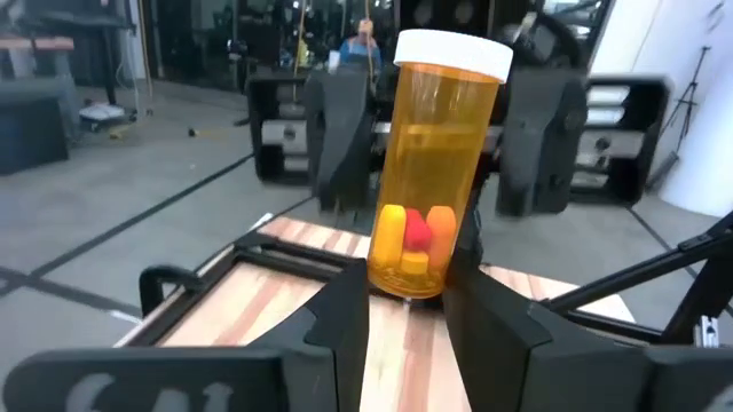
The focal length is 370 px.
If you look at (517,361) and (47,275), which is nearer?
(517,361)

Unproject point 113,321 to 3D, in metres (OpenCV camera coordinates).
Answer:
(-1.197, 0.518, 1.716)

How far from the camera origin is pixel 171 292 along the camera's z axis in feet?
1.89

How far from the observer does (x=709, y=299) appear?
0.53 m

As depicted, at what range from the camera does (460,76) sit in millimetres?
86

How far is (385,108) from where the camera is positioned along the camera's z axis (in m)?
0.16

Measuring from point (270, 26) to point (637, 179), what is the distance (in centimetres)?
494.8

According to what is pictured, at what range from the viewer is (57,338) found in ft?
5.21

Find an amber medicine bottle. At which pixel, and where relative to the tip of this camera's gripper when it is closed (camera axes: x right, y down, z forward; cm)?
[433,171], offset (0.6, -2.9, -1.6)

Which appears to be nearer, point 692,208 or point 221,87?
point 692,208

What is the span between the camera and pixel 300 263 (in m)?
0.69

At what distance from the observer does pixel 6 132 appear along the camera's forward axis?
287.3cm

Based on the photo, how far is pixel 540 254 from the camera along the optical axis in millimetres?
2900

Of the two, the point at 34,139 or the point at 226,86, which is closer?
the point at 34,139

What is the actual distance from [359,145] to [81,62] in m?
5.25

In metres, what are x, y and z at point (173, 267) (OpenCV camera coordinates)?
(-0.306, 0.089, 0.574)

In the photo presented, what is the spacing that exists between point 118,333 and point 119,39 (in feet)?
13.08

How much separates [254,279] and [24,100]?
11.790 ft
